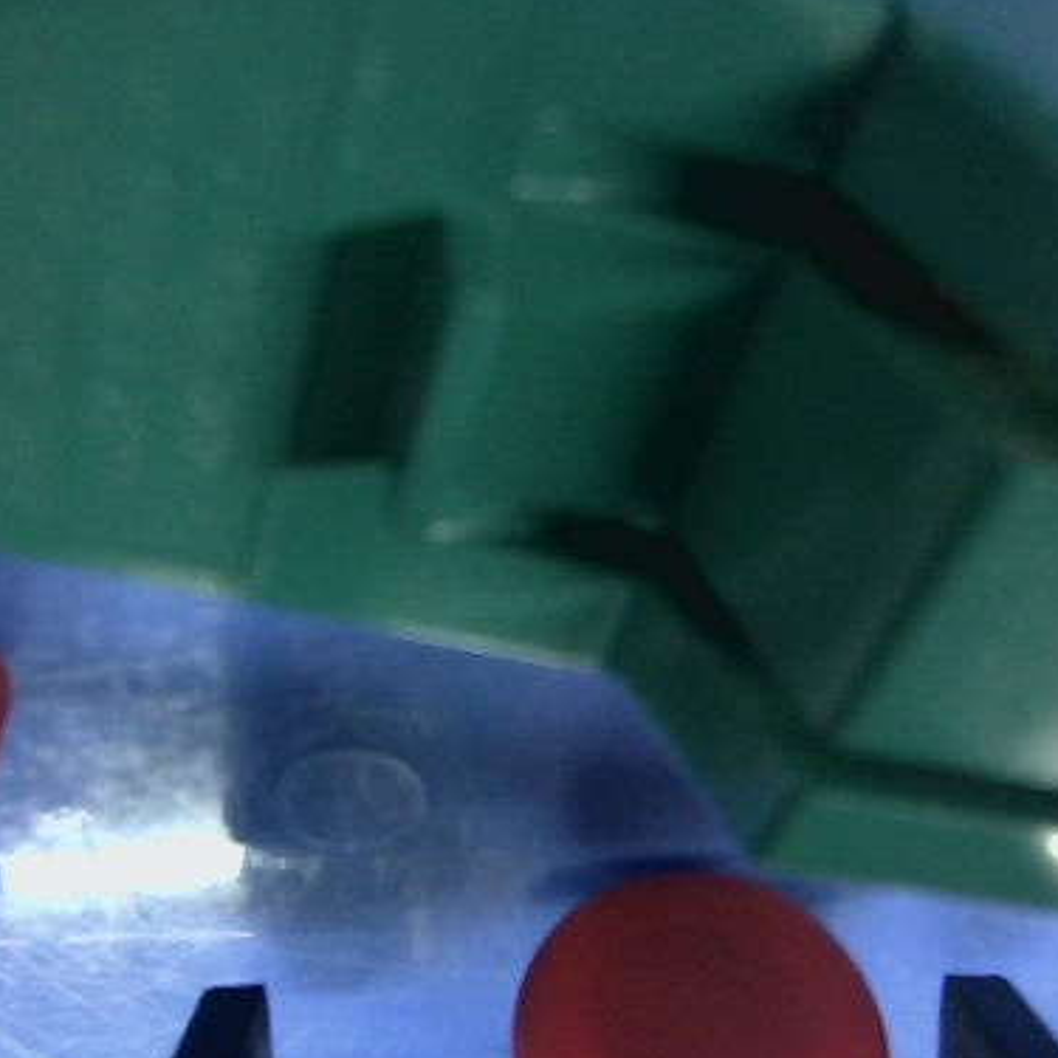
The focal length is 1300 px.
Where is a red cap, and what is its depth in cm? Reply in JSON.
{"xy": [698, 1031], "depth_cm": 13.1}
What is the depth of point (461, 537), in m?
0.074
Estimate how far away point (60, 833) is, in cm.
13.9
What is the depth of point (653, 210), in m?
0.063
